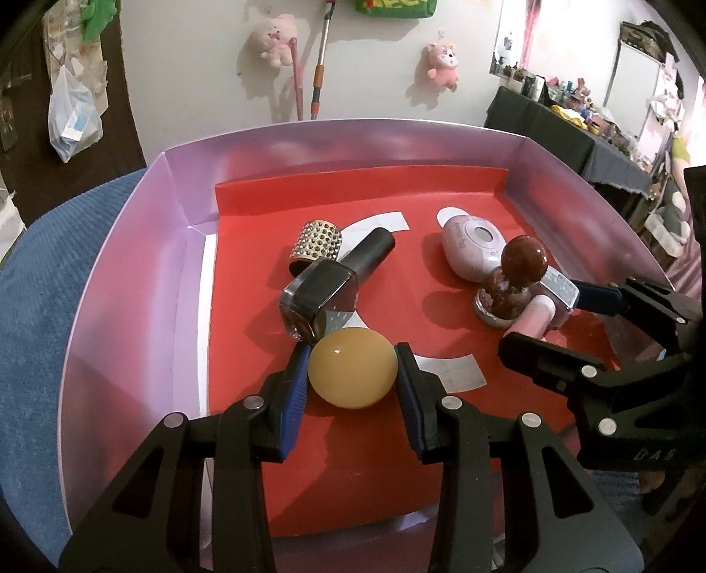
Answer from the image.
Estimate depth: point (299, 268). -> The camera depth at point (299, 268) is 14.4 cm.
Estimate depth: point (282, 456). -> The camera depth at point (282, 456) is 6.4 cm.
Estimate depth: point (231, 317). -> The camera depth at point (231, 317) is 13.9 cm.
